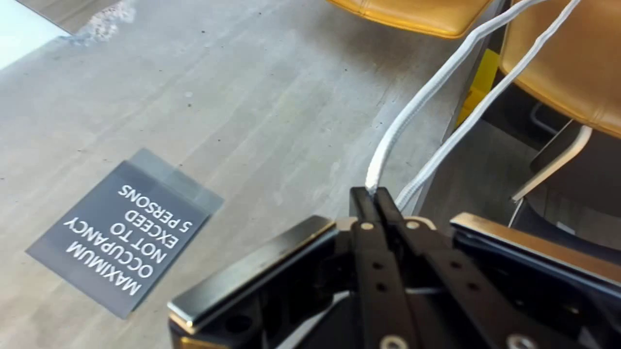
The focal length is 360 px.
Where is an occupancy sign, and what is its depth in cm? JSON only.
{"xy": [128, 232], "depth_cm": 50.7}
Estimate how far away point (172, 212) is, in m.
0.536
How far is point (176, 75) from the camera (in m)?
0.677
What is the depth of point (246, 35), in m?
0.775
